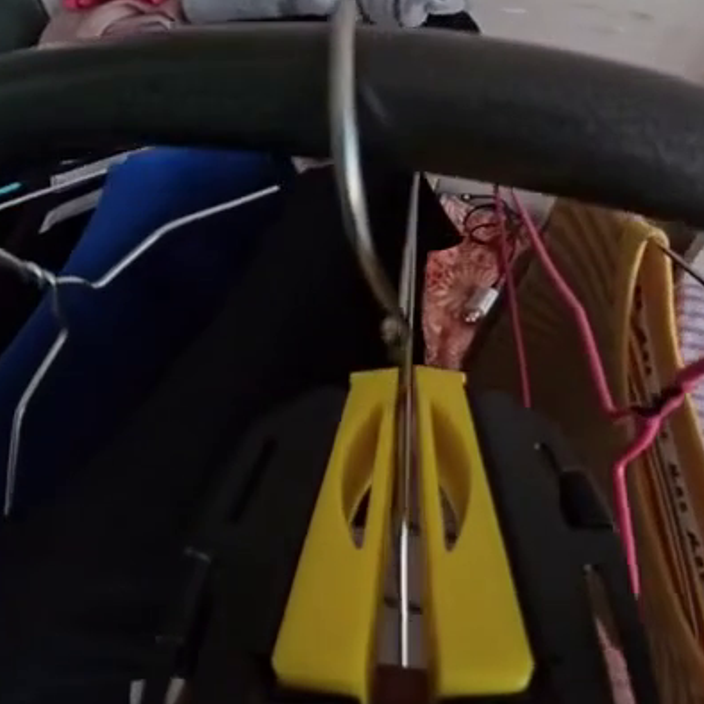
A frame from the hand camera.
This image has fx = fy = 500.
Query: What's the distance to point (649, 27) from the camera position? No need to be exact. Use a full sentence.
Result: Judging by eye, point (649, 27) is 59 cm from the camera.
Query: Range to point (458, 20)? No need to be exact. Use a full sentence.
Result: Point (458, 20) is at a depth of 55 cm.
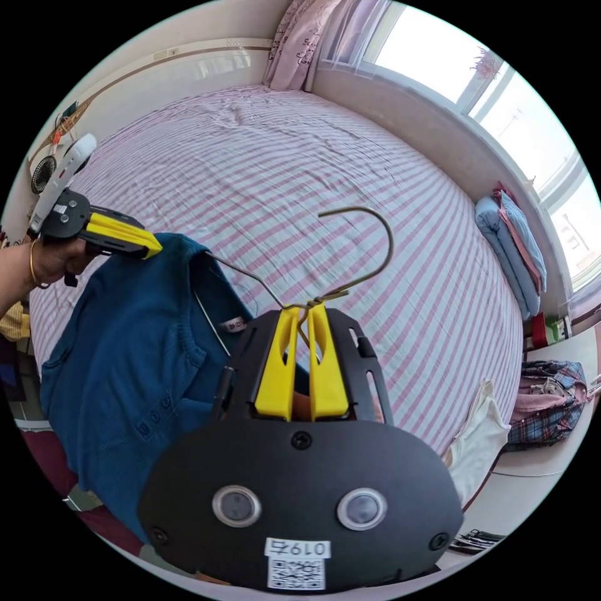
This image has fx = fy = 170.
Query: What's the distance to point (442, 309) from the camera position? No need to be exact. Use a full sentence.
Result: Judging by eye, point (442, 309) is 29 cm from the camera.
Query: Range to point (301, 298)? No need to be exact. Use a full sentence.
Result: Point (301, 298) is at a depth of 24 cm.
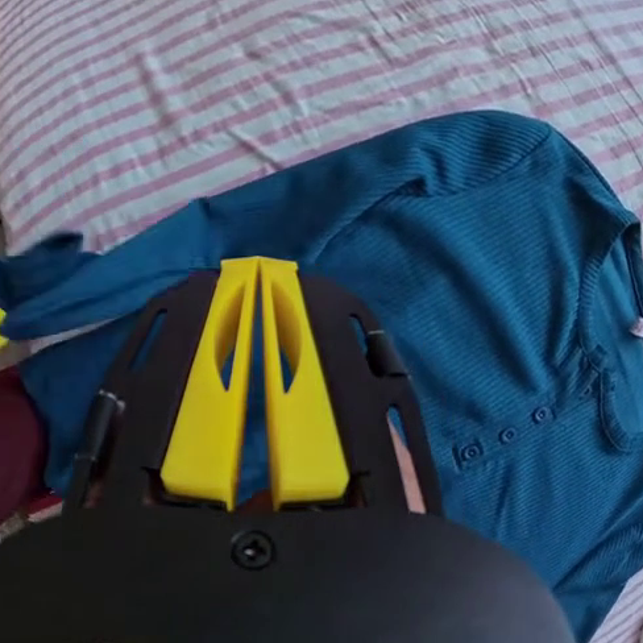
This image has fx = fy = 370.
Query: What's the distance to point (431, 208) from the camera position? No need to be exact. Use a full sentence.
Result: Judging by eye, point (431, 208) is 27 cm from the camera.
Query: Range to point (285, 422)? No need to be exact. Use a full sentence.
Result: Point (285, 422) is at a depth of 7 cm.
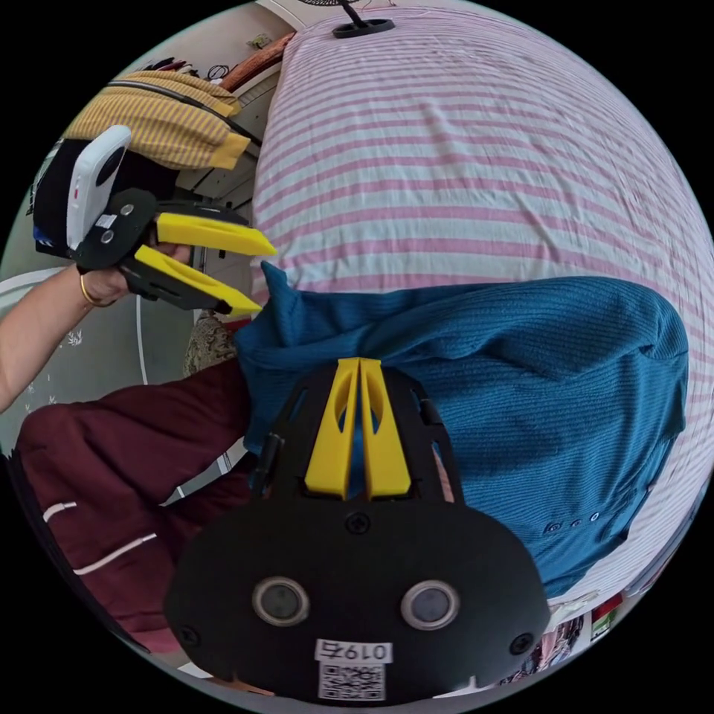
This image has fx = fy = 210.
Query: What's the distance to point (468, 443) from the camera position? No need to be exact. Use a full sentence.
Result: Judging by eye, point (468, 443) is 15 cm from the camera.
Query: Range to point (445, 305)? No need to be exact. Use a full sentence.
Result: Point (445, 305) is at a depth of 15 cm.
